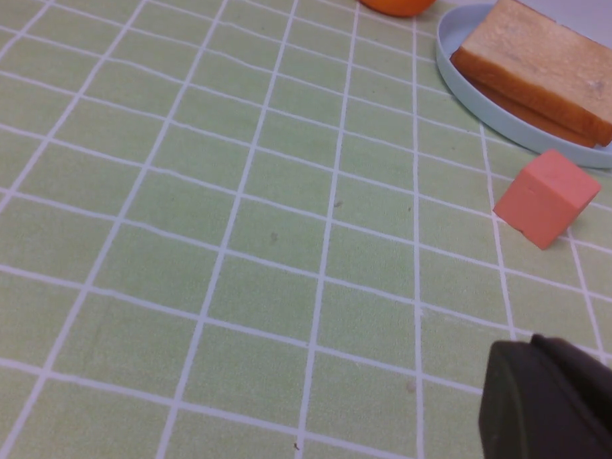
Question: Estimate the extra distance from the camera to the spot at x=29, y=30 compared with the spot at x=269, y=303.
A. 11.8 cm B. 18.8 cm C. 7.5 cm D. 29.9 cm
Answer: C. 7.5 cm

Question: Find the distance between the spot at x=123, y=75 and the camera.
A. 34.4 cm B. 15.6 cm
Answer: A. 34.4 cm

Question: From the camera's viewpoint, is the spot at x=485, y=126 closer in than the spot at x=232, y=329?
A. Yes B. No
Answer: B. No

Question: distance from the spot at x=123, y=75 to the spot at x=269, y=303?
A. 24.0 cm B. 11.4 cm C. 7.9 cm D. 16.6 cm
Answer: D. 16.6 cm

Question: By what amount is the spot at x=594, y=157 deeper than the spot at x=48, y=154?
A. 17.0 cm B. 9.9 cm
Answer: B. 9.9 cm

